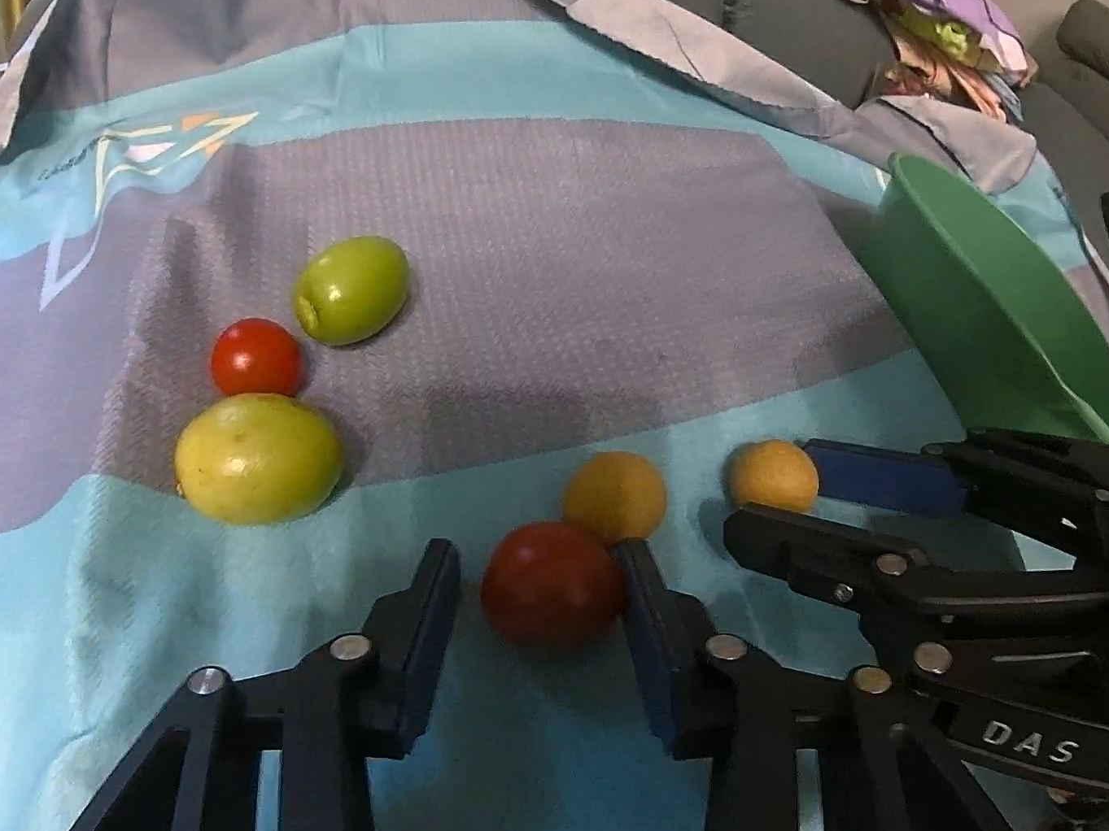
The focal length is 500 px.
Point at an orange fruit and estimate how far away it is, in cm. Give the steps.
Pixel: (614, 495)
Edges: (574, 473), (662, 521)
Size in the image = √((662 − 574)² + (521 − 473)²) = 100 px
True size ≈ 2.6 cm
Depth = focal length × true size / size in the image = 500 × 2.6 / 100 = 13.0 cm
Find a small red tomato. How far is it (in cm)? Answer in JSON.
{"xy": [255, 356], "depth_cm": 12.7}
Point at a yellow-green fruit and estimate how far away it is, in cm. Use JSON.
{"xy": [258, 455], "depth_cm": 10.3}
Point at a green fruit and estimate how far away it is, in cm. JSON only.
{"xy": [352, 288], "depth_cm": 14.0}
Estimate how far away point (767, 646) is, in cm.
12.0
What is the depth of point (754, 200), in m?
0.212
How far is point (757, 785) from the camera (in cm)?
4.7
